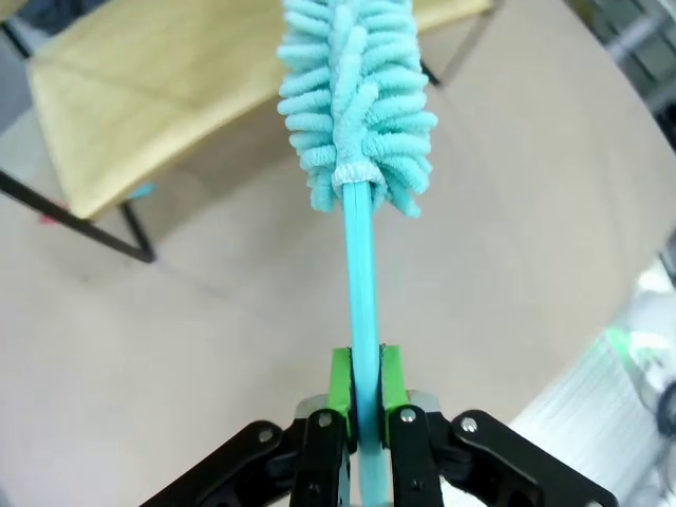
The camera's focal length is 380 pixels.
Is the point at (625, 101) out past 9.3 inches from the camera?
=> yes
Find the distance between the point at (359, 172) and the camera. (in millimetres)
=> 124 millimetres
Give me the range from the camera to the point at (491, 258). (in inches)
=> 16.8 inches
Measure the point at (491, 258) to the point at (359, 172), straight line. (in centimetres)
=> 34.7 centimetres
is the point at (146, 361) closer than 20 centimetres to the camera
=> no
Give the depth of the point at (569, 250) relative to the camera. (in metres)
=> 0.443 metres
